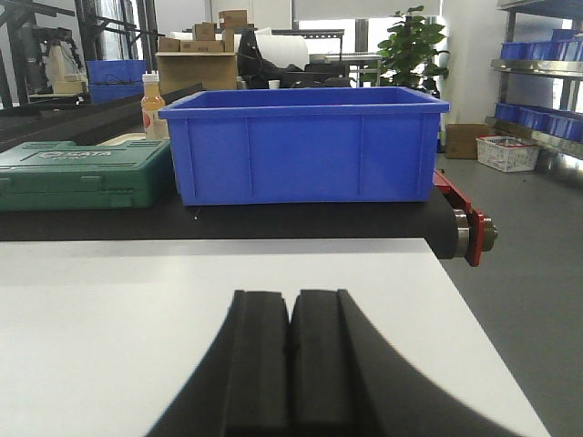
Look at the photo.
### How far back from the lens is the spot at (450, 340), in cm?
Depth: 48.8 centimetres.

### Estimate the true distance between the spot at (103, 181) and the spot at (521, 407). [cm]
My estimate is 68.5 centimetres.

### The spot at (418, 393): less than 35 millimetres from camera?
No.

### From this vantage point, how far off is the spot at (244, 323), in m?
About 0.099 metres.

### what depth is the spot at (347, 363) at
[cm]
Its depth is about 9.0 centimetres.

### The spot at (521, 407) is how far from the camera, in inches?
Roughly 15.7 inches from the viewpoint.

